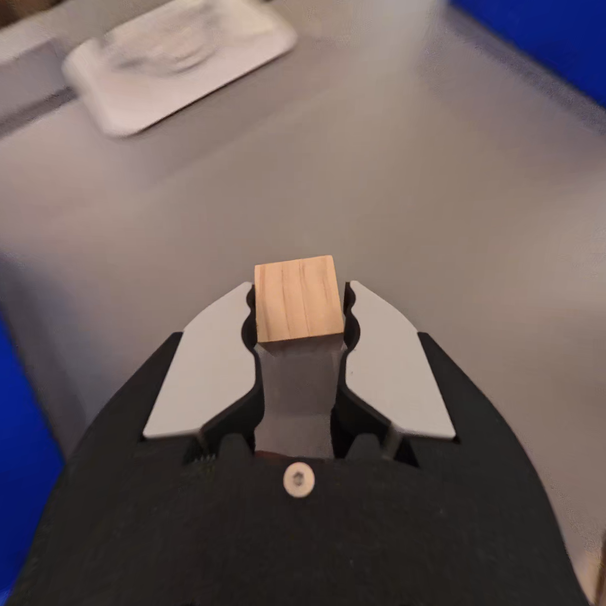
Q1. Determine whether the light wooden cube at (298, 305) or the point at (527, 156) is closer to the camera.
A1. the light wooden cube at (298, 305)

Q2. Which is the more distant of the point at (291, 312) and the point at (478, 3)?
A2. the point at (478, 3)

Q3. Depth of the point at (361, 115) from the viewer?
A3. around 258mm

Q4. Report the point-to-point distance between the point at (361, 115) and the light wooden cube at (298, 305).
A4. around 246mm

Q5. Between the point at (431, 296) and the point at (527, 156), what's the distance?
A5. around 170mm

